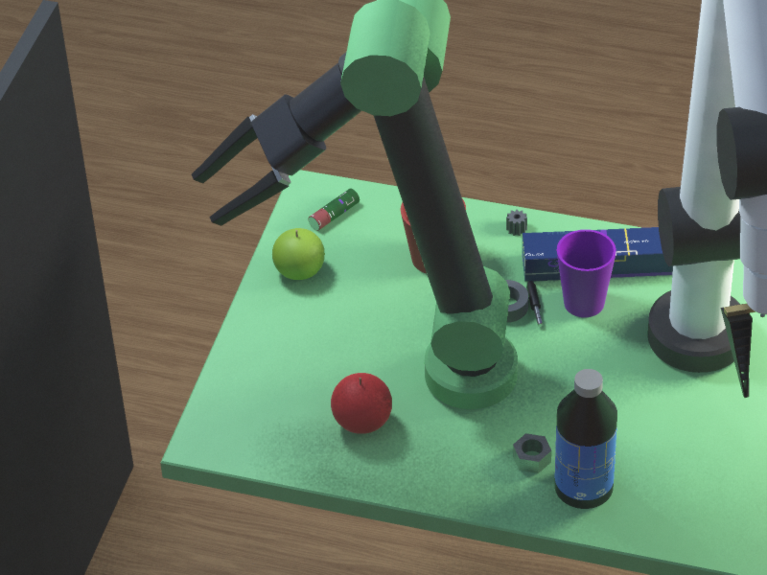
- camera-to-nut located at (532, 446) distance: 2.7 m
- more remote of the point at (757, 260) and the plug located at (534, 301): the plug located at (534, 301)
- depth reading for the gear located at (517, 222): 2.9 m
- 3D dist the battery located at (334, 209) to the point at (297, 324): 0.2 m
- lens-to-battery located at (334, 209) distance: 3.0 m
